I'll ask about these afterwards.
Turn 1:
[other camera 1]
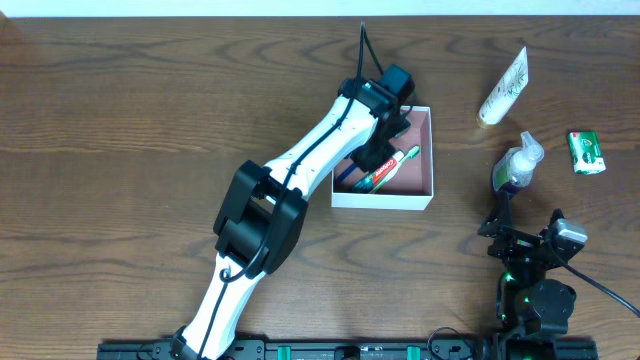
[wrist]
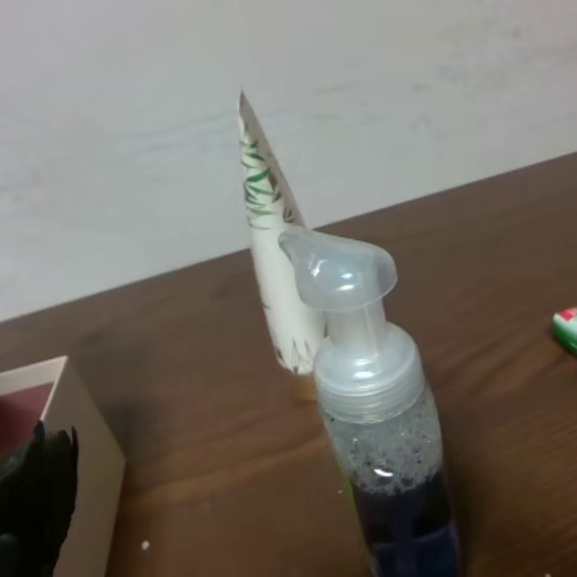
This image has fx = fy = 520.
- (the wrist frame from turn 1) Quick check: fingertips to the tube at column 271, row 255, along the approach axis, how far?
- Roughly 225 mm.
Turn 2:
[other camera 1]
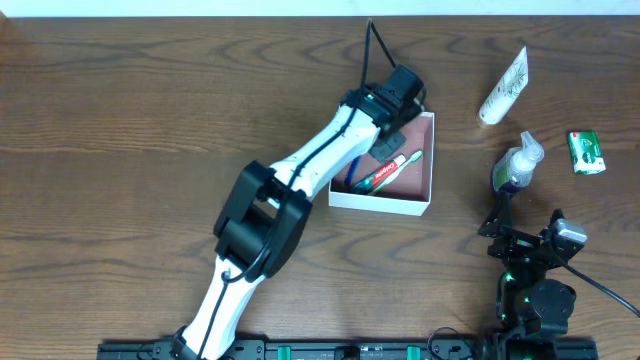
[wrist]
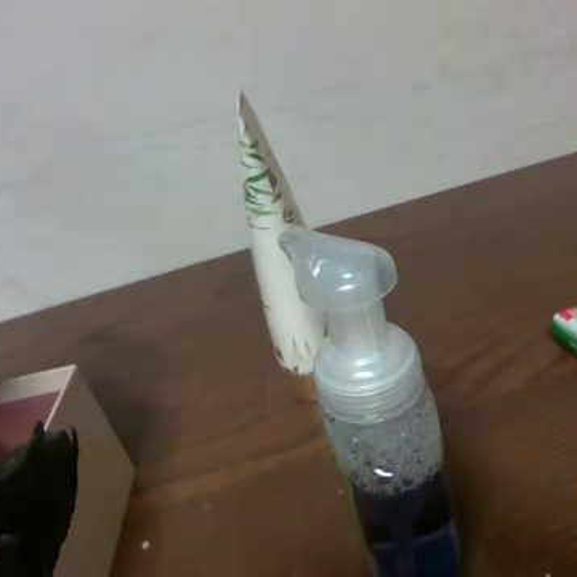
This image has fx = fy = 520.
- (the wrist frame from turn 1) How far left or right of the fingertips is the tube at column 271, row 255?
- Left by 37 mm.
